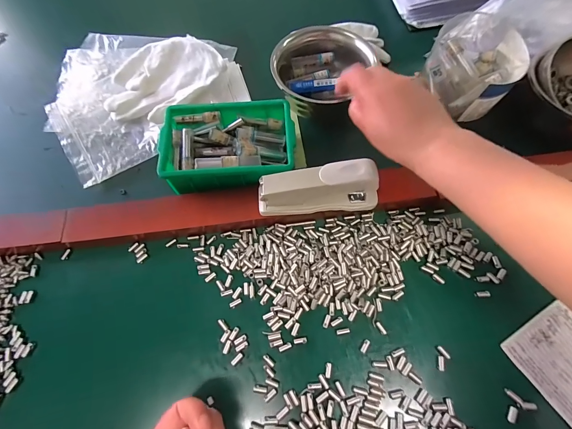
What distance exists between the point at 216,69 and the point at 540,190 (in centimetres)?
37.8

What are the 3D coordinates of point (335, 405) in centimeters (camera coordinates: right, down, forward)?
(4.4, 17.0, 26.6)

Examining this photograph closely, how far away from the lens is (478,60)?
0.362 metres

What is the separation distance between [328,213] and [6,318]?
347 mm

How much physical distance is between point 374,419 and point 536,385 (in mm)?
152

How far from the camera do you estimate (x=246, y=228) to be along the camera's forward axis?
1.104ft

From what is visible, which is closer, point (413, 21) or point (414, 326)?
point (414, 326)

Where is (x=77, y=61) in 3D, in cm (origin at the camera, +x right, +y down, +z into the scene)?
(-29.7, -21.8, 42.5)

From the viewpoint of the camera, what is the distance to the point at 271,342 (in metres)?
0.289

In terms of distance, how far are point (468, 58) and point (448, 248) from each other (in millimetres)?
232

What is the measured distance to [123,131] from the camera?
389 millimetres

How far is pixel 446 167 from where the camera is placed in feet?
0.812

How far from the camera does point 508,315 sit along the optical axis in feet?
0.955

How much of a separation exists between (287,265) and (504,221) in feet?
0.618

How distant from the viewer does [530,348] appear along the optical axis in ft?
0.933

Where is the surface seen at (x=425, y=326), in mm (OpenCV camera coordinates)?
(139, 111, 297)

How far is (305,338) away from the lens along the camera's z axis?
0.950ft

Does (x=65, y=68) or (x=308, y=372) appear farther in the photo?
(x=65, y=68)

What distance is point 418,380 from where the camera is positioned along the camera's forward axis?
0.900 feet

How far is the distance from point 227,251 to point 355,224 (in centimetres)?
14.5

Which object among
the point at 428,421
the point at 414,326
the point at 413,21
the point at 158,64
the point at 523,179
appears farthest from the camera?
the point at 413,21

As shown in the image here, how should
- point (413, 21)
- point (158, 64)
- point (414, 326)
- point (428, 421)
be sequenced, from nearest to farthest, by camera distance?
point (428, 421), point (414, 326), point (158, 64), point (413, 21)

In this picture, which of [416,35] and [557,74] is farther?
[416,35]
